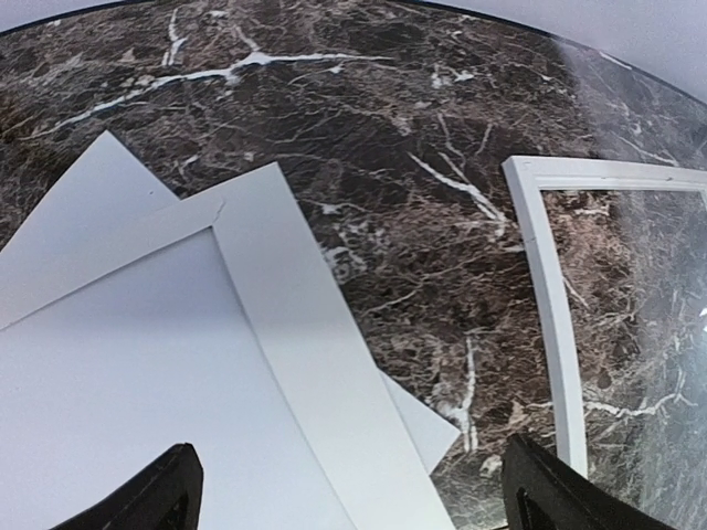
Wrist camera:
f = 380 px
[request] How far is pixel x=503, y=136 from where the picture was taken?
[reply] approximately 260 millimetres
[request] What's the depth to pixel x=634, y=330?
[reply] approximately 242 millimetres
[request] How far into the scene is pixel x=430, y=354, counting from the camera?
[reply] approximately 212 millimetres
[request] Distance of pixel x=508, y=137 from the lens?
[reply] approximately 261 millimetres
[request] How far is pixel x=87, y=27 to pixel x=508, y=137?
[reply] approximately 368 millimetres
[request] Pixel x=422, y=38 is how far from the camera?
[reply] approximately 273 millimetres
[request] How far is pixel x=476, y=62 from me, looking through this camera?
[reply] approximately 276 millimetres
